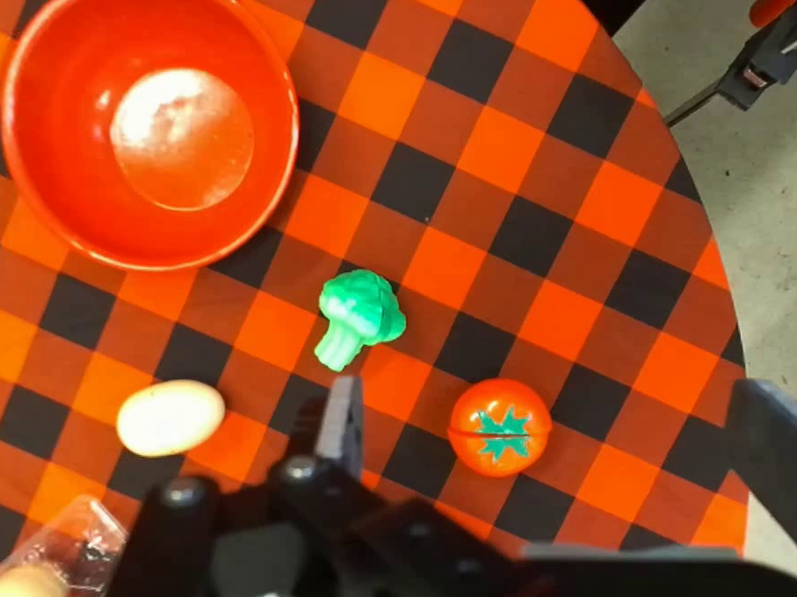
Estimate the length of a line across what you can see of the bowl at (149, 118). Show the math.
Actual span ≈ 16.8 cm
Opposite edges: (1, 135), (297, 135)
Apparent span = 297 - 1 = 296 px
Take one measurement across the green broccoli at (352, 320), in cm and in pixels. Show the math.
Actual span ≈ 4.4 cm
Opposite edges: (329, 280), (366, 344)
Apparent span = √((366 - 329)² + (344 - 280)²) = 74 px
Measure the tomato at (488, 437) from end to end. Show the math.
Actual span ≈ 5.9 cm
Opposite edges: (464, 462), (533, 392)
Apparent span = √((533 - 464)² + (462 - 392)²) = 98 px
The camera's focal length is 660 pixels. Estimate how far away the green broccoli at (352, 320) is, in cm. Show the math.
Depth = focal length · actual span / apparent span = 660 · 4.4 / 74 = 39.2 cm
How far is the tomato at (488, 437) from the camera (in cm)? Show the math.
Depth = focal length · actual span / apparent span = 660 · 5.9 / 98 = 39.7 cm
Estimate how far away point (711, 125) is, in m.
1.144
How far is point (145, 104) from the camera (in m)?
0.416
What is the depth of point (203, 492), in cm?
10.6
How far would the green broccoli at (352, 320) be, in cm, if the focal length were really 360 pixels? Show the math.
Depth = focal length · actual span / apparent span = 360 · 4.4 / 74 = 21.4 cm
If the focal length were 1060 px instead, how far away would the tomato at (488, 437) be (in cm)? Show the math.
Depth = focal length · actual span / apparent span = 1060 · 5.9 / 98 = 63.8 cm
